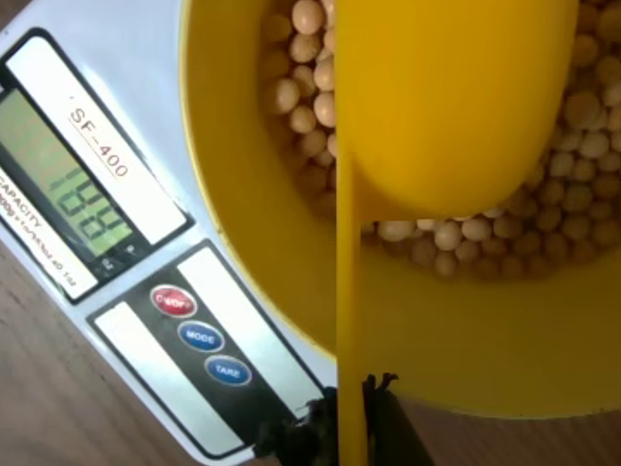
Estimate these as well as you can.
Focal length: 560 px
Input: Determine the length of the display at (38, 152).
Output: It comes to about 5.1 cm.
